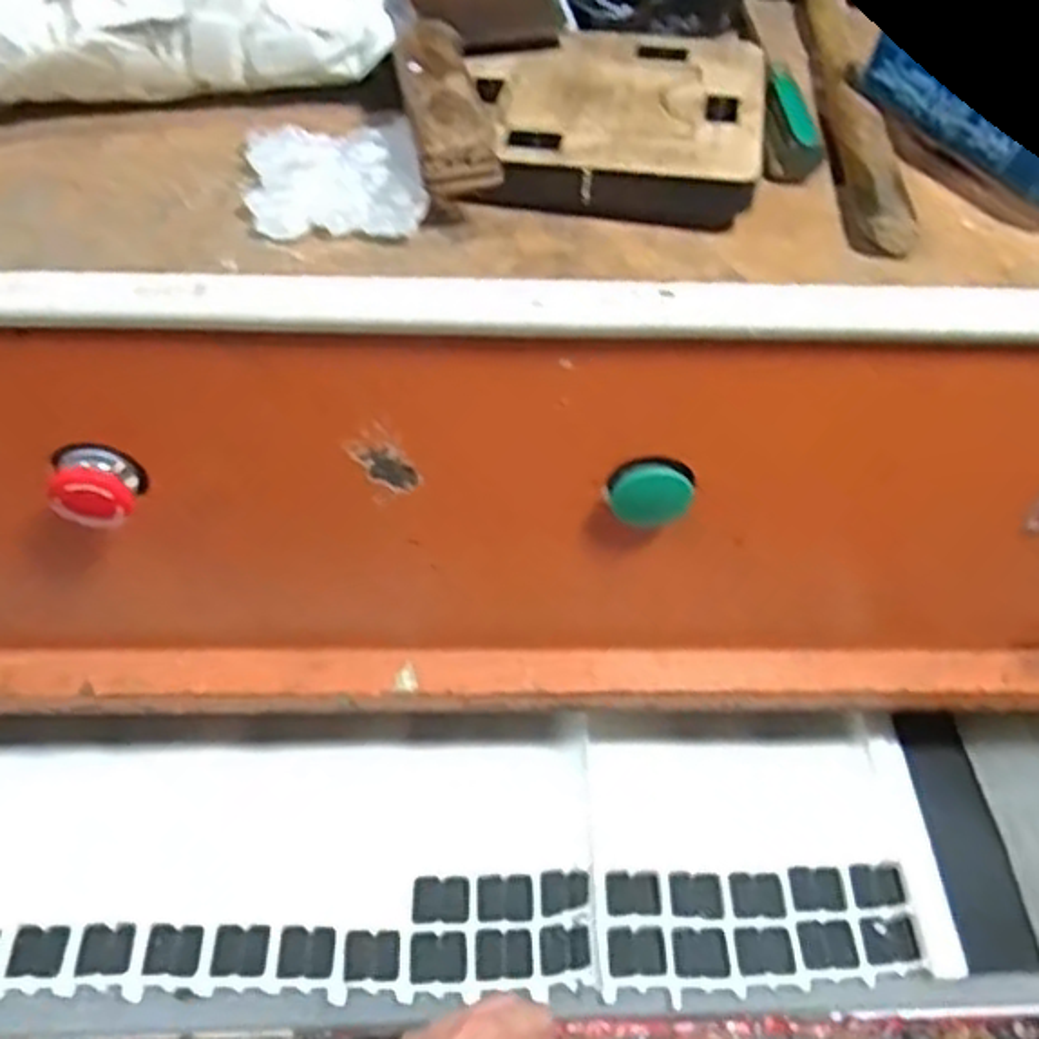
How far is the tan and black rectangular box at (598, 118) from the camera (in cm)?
47.2
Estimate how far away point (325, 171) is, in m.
0.435
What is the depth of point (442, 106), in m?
0.428
